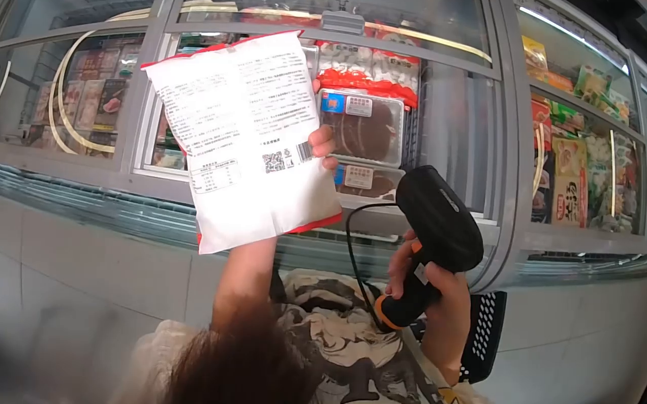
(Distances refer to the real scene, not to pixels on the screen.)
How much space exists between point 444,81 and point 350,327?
662mm

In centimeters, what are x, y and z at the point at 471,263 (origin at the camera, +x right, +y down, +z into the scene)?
(13.0, 5.4, 24.7)

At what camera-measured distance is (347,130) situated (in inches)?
30.08

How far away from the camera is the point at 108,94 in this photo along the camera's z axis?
722mm

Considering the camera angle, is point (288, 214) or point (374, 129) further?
point (374, 129)

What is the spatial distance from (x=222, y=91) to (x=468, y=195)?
53.3cm

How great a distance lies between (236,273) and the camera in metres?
0.367

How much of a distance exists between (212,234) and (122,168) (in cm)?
31.5

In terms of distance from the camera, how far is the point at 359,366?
0.832 ft

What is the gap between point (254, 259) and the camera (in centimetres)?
37.2

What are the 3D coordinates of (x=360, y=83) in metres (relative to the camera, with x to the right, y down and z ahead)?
(0.117, -0.341, 0.862)

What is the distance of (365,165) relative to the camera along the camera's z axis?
762mm

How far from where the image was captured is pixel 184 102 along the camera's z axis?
249mm

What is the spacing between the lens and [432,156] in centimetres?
77.2

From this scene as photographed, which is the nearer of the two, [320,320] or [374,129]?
[320,320]

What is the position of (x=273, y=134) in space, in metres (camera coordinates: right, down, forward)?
(-0.047, -0.063, 0.286)

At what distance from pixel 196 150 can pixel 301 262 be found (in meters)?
0.379

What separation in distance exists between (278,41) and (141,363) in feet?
1.180

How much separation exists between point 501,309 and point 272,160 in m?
1.011

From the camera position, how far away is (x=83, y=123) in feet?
2.306
